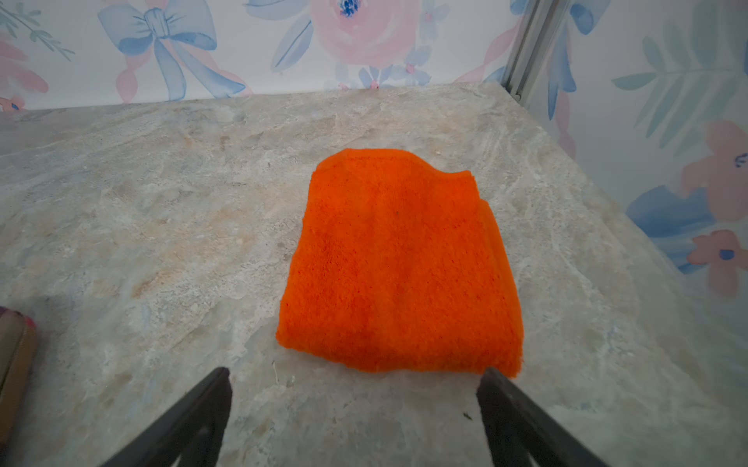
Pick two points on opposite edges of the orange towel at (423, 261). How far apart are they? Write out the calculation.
Real size ≈ 13.7 cm
Endpoints: (292, 257), (509, 265)
Apparent size = √((509 - 292)² + (265 - 257)²) = 217 px
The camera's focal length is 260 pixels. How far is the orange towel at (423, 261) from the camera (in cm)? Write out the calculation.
Depth = focal length × real size / apparent size = 260 × 13.7 / 217 = 16.4 cm
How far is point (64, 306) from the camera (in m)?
0.18
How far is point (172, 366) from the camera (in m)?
0.15
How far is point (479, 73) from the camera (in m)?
0.41
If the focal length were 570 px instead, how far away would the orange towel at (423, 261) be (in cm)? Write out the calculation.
Depth = focal length × real size / apparent size = 570 × 13.7 / 217 = 36.0 cm
